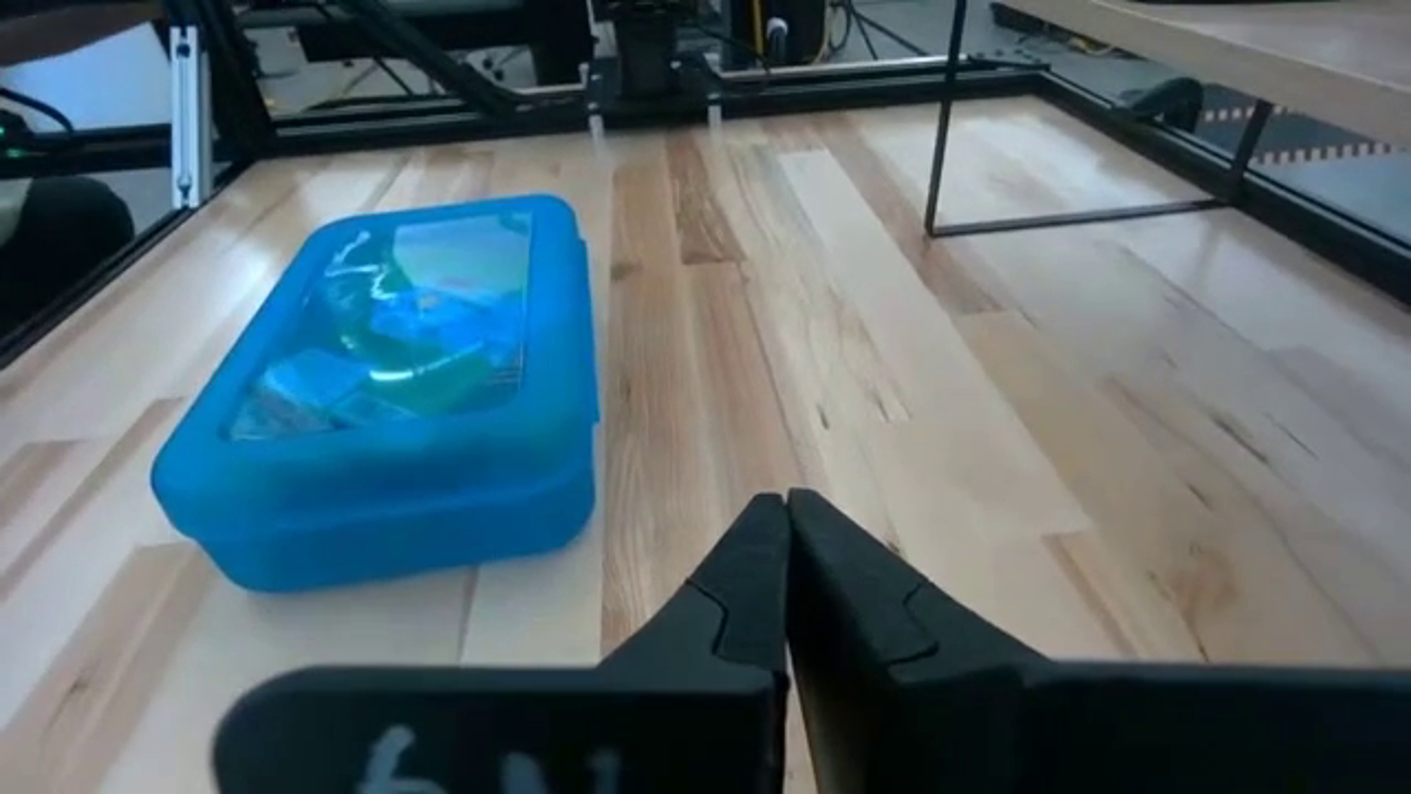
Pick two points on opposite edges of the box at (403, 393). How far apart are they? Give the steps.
Actual size ≈ 13.4 cm
Opposite edges: (182, 421), (593, 370)
Size in the image = √((593 - 182)² + (421 - 370)²) = 414 px
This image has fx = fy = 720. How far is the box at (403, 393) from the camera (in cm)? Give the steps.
Distance = focal length × actual size / size in the image = 720 × 13.4 / 414 = 23.3 cm
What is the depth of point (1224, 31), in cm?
21.3
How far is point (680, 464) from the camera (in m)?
0.290
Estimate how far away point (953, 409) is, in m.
0.310
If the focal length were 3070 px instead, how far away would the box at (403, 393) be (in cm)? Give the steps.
Distance = focal length × actual size / size in the image = 3070 × 13.4 / 414 = 99.4 cm
